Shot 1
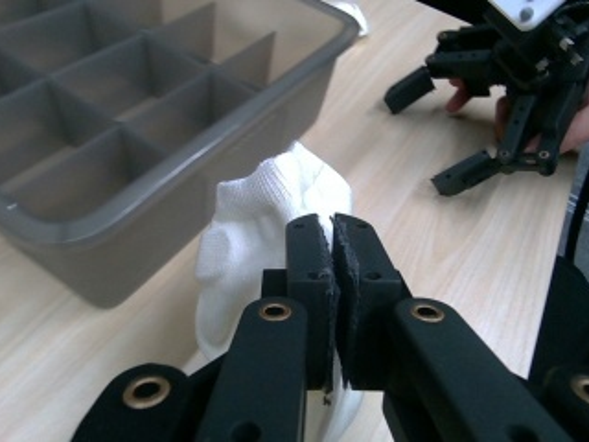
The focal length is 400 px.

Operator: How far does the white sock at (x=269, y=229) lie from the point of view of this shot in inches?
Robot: 5.3 inches.
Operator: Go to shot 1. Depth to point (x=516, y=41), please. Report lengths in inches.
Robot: 10.2 inches.
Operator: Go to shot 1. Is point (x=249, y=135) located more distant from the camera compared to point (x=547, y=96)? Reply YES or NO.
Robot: NO.
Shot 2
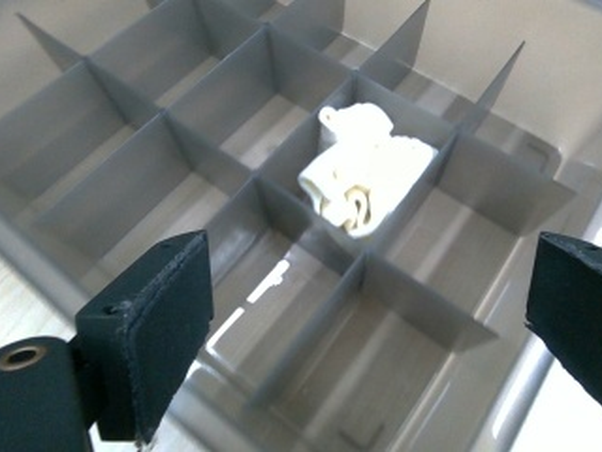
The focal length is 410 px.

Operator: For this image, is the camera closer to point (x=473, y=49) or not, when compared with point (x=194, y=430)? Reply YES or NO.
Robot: NO.
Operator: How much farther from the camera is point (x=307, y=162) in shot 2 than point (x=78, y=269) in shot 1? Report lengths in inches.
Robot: 2.1 inches.
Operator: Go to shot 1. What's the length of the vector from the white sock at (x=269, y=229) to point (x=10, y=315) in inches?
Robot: 5.8 inches.
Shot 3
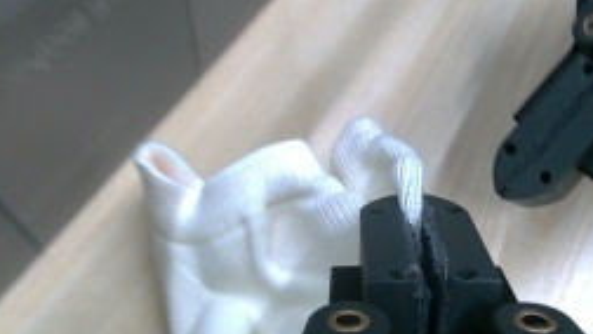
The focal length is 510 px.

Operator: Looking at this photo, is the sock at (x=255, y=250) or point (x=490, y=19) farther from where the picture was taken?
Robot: Point (x=490, y=19).
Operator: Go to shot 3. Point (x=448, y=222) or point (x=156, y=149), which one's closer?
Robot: Point (x=448, y=222).
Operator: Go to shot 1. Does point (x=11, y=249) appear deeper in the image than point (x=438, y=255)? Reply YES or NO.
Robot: NO.
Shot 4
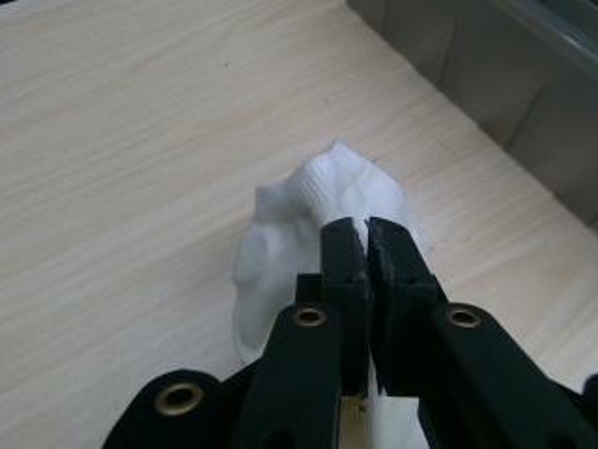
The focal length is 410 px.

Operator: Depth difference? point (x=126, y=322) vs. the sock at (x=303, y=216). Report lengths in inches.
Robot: 2.1 inches.
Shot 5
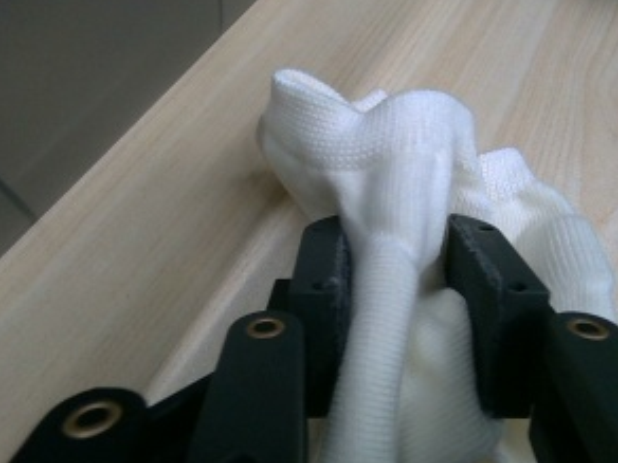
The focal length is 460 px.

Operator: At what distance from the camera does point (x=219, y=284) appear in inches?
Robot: 4.5 inches.
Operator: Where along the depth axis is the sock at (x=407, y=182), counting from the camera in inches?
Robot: 3.3 inches.
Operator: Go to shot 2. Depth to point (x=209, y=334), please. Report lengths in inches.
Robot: 8.0 inches.
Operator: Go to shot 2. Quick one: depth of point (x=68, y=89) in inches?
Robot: 8.7 inches.
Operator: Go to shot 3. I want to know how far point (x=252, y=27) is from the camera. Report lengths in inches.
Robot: 8.2 inches.
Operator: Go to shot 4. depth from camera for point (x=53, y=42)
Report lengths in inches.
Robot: 11.2 inches.
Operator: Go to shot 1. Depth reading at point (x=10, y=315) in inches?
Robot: 7.5 inches.
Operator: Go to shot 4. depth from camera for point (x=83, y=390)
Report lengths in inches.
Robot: 6.8 inches.
